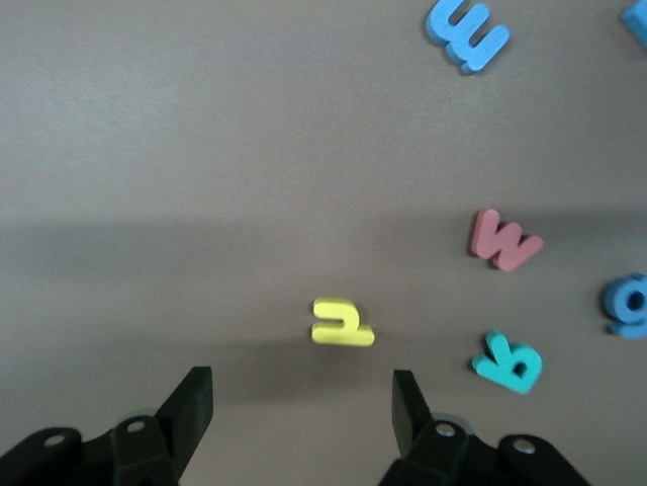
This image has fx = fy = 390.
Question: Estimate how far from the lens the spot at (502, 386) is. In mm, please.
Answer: 227 mm.

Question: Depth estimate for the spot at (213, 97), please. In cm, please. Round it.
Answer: 19 cm.

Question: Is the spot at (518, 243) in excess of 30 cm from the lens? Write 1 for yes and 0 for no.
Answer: 0

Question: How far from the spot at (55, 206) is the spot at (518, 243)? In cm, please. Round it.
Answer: 24 cm.

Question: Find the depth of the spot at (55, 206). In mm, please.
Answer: 204 mm.

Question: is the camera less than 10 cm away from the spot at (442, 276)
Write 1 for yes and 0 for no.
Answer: 0

